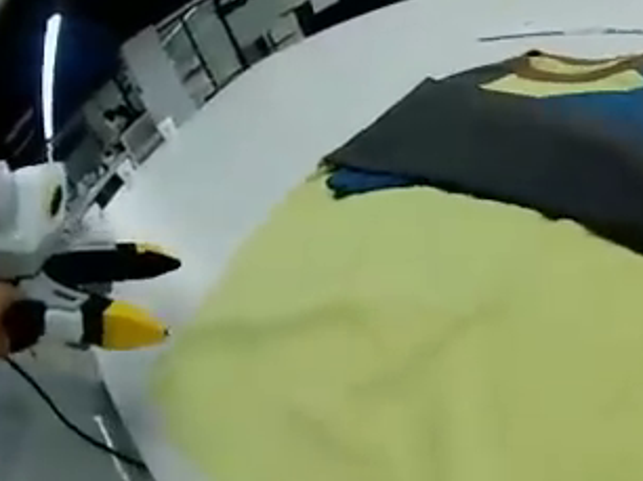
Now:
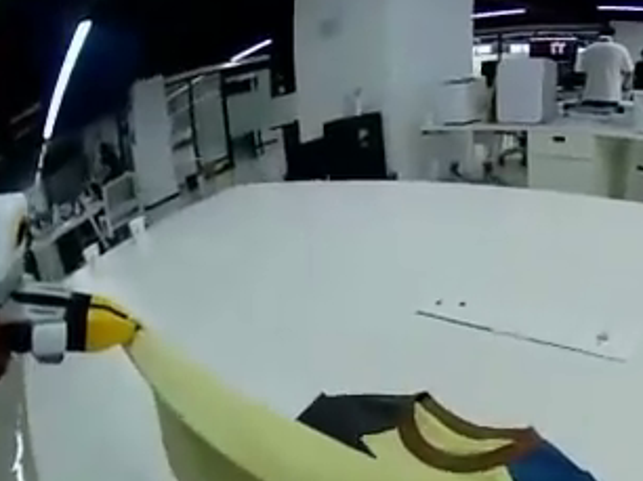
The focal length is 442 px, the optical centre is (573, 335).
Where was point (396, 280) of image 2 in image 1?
[452, 34]
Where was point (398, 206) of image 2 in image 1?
[439, 4]
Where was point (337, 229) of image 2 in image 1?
[380, 32]
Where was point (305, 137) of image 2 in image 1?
[320, 7]
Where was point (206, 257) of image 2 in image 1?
[247, 102]
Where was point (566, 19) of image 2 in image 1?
out of view
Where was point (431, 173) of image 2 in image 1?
hidden
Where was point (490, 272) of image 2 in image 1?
[550, 8]
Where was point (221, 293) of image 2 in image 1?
[269, 108]
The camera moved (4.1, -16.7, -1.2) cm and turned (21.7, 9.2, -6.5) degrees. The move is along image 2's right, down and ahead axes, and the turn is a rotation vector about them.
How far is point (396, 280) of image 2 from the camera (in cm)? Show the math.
In image 1: (452, 34)
Lens distortion: too large to triangulate
Estimated depth ≈ 64.9 cm
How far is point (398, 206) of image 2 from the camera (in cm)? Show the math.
In image 1: (439, 4)
Lens distortion: too large to triangulate
Estimated depth ≈ 98.0 cm
